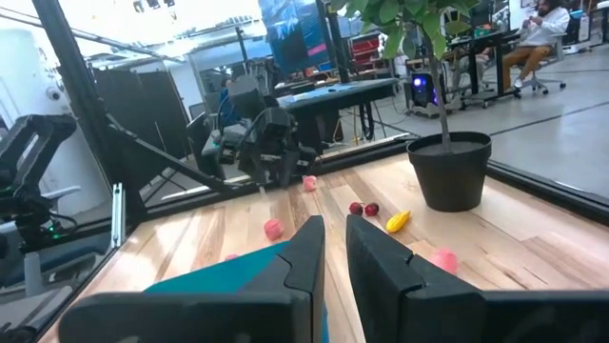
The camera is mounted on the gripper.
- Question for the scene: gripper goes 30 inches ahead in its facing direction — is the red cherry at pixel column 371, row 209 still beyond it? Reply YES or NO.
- NO
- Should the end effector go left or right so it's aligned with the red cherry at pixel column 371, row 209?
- right
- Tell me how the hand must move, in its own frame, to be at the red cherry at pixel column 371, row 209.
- right by 3.9 inches, down by 7.1 inches, forward by 14.3 inches
